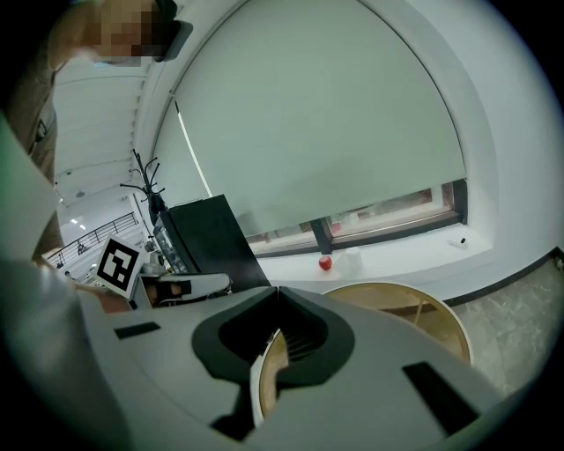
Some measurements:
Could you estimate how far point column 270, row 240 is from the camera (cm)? The camera is 148.9cm from point column 270, row 240.
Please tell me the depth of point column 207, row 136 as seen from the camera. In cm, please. The depth is 91.4cm.
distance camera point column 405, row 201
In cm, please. About 69.2cm from the camera.
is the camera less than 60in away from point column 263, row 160 Yes
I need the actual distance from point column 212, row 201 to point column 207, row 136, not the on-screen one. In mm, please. Roughly 673mm in a straight line.
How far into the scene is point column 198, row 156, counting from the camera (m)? Somewhere near 1.055m.
